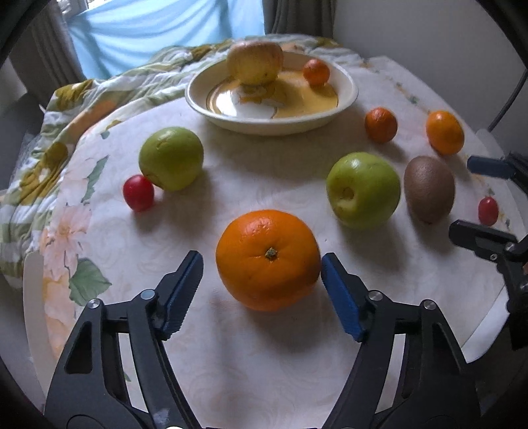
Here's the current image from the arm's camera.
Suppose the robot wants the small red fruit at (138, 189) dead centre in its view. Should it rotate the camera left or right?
left
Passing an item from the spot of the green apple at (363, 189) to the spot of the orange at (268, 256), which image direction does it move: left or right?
left
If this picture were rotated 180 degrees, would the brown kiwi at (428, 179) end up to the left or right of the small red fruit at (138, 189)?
left
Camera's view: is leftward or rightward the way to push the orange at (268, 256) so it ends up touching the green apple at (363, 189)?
rightward
